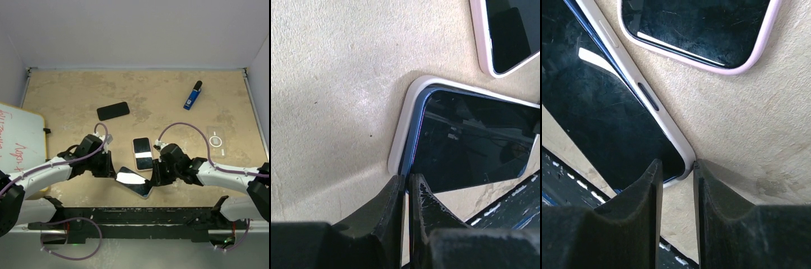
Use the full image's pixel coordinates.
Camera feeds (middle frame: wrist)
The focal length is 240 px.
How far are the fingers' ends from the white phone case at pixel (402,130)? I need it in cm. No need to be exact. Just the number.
3
